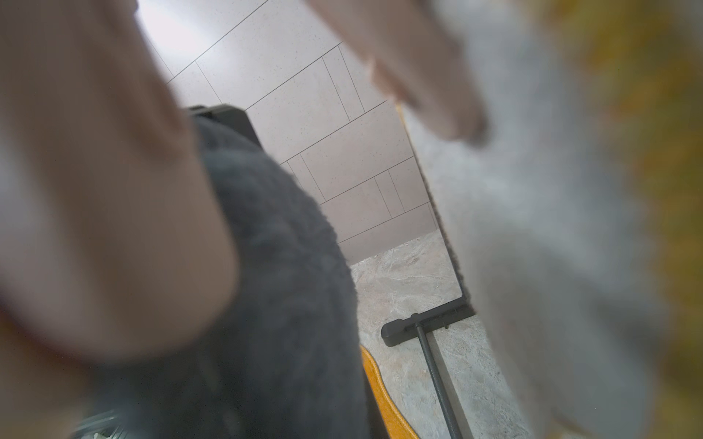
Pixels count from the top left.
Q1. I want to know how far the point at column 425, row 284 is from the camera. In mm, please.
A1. 514 mm

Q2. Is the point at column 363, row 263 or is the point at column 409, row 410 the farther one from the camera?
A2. The point at column 363, row 263

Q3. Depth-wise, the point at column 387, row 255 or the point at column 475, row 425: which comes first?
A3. The point at column 475, row 425

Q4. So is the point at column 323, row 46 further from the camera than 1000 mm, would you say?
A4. No

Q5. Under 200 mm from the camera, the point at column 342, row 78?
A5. No

